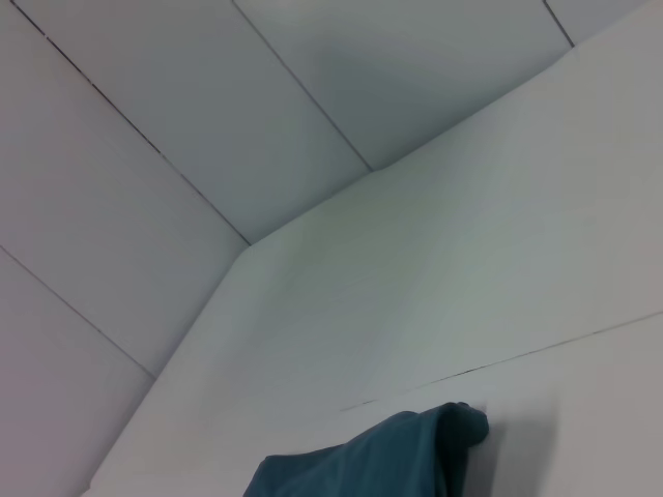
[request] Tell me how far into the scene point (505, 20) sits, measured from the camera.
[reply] 36.0 inches
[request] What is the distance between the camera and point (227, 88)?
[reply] 44.7 inches
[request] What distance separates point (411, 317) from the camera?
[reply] 26.1 inches
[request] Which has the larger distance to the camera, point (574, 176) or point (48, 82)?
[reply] point (48, 82)
